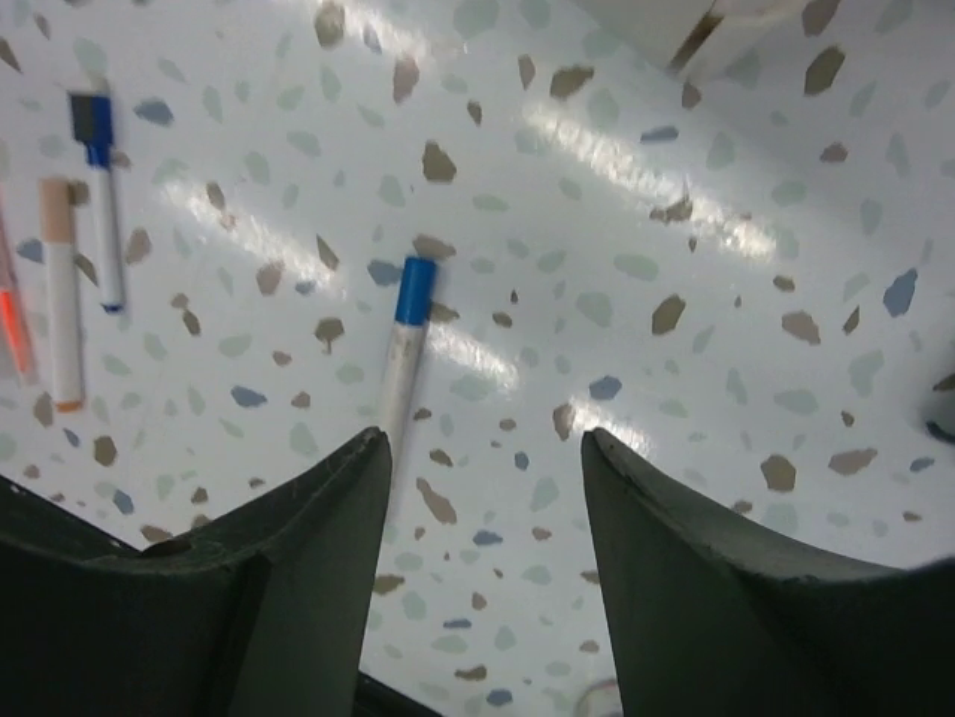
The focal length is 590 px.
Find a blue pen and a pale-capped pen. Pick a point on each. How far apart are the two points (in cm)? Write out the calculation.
Blue pen: pixel (403, 351), depth ~ 28.2 cm
Pale-capped pen: pixel (60, 299), depth ~ 30.9 cm
Offset in the image plane ~ 19.0 cm
Depth offset = 30.9 - 28.2 = 2.7 cm
Straight-line distance = sqrt(offset in the image plane**2 + depth offset**2) = sqrt(19.0**2 + 2.7**2) = 19.2 cm
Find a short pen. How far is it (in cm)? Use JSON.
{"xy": [102, 209], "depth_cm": 29.2}
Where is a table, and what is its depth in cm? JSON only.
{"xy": [716, 299], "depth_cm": 27.3}
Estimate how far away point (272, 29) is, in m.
0.265
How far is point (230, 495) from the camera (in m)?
0.329
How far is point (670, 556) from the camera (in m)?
0.080
